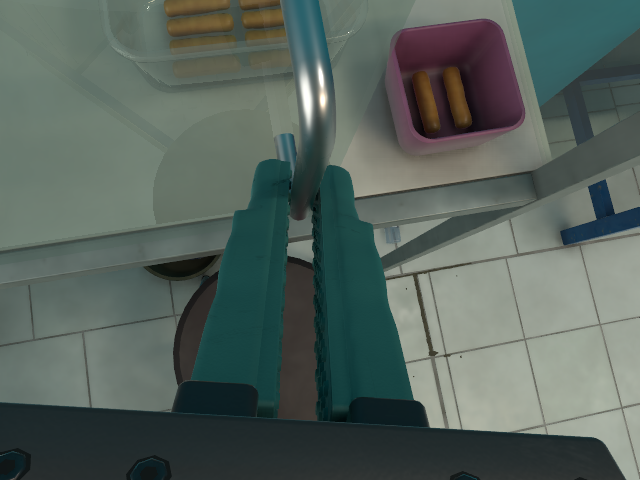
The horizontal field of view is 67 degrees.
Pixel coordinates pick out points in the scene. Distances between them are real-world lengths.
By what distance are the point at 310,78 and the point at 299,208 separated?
0.065 metres

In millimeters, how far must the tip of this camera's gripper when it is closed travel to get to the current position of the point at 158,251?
212

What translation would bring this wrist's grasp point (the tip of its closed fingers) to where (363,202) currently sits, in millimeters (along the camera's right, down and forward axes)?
(39, -9, 201)

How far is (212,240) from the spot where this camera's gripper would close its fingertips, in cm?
19.9

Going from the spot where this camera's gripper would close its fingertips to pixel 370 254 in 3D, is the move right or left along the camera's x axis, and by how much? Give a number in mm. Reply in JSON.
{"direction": "right", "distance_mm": 18}

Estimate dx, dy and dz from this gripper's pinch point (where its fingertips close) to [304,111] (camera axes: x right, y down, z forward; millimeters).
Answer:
(3, -7, -69)

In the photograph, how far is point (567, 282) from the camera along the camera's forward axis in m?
1.198

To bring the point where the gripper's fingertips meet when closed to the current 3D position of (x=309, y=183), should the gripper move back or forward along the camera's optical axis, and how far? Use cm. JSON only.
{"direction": "back", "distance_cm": 4.0}

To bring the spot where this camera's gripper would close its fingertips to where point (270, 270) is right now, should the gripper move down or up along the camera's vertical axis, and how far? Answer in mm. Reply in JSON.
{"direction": "down", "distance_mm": 26}

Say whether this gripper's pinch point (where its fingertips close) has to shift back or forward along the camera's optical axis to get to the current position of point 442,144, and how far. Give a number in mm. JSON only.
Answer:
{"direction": "forward", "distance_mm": 173}

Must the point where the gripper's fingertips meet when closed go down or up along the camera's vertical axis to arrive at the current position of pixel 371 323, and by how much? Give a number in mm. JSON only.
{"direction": "down", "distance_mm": 35}

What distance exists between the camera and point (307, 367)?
2.107ft

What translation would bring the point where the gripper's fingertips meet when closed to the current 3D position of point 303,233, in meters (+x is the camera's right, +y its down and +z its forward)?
(-0.006, 0.014, 0.192)

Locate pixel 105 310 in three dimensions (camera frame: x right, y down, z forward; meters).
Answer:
(-0.478, 0.157, 1.079)

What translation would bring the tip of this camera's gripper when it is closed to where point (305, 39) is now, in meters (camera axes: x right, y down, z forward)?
(0.003, -0.021, -0.071)

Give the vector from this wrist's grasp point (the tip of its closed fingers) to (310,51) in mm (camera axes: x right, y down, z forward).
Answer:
(4, -18, -71)

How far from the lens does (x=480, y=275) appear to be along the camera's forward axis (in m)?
1.179

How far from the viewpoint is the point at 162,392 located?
1063 mm
